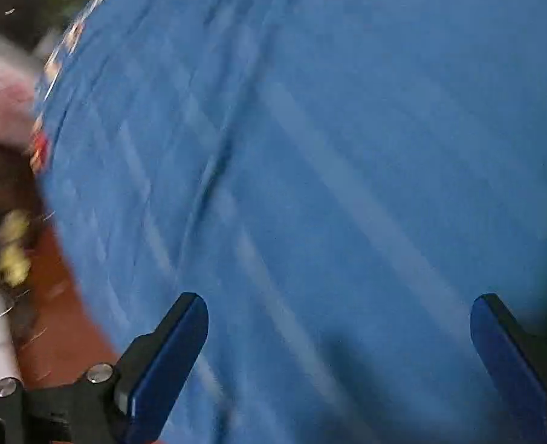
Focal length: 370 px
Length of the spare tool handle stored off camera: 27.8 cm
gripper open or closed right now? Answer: It's open, with a wide gap between the fingers.
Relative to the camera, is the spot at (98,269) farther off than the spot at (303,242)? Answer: yes
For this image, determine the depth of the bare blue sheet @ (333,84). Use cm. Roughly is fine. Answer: 21 cm
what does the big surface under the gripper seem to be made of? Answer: It looks like woven fabric.
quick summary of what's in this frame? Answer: A blurry view of blue cloth with pale stripes, with two dark gripper fingers at the bottom and a reddish-brown area with some blurry items at the left.
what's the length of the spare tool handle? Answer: 27.8 cm
